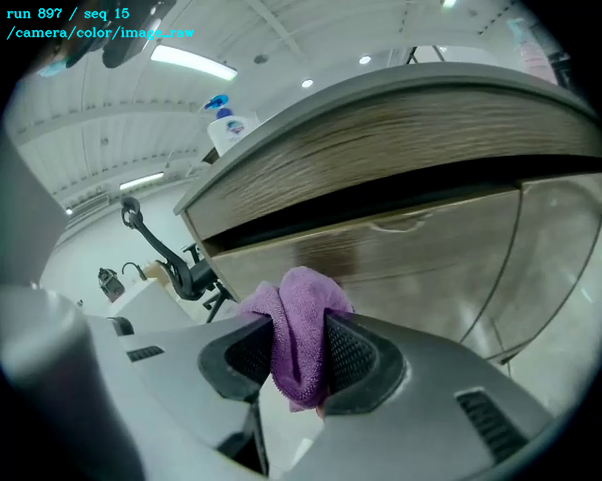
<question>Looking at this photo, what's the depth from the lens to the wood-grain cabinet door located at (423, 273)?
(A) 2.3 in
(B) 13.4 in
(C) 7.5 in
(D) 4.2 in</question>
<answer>(D) 4.2 in</answer>
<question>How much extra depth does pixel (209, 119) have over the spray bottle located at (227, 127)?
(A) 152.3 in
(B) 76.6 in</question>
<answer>(B) 76.6 in</answer>
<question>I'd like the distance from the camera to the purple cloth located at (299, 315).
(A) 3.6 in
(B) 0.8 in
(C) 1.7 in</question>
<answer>(A) 3.6 in</answer>
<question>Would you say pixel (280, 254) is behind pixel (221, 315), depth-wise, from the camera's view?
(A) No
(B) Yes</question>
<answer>(A) No</answer>
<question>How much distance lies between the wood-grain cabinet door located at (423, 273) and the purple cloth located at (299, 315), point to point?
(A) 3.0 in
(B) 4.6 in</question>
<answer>(B) 4.6 in</answer>
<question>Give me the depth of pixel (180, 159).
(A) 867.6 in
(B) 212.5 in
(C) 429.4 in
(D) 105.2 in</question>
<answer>(D) 105.2 in</answer>
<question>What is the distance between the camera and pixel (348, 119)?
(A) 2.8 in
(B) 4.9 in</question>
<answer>(A) 2.8 in</answer>
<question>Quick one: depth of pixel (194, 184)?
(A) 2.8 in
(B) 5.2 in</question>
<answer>(B) 5.2 in</answer>
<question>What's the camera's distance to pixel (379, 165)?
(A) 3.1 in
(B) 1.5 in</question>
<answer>(A) 3.1 in</answer>
